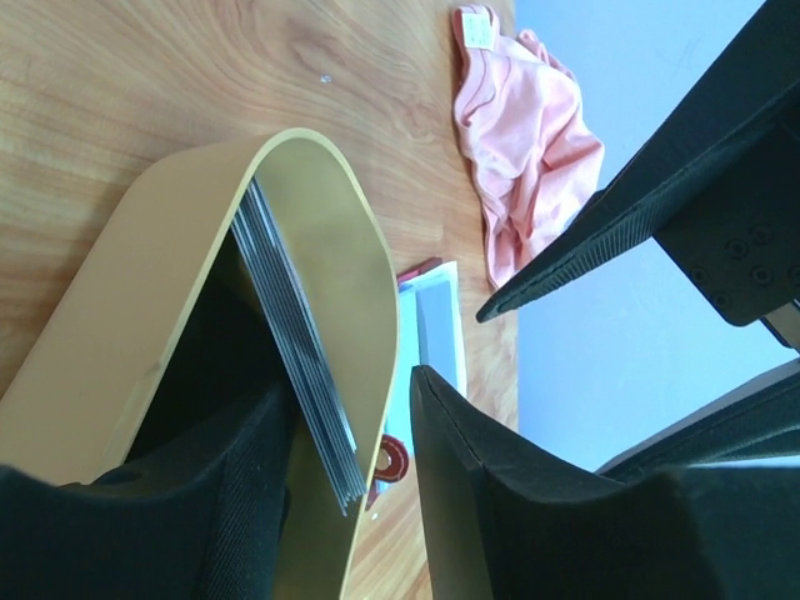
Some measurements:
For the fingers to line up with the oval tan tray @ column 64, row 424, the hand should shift 48 mm left.
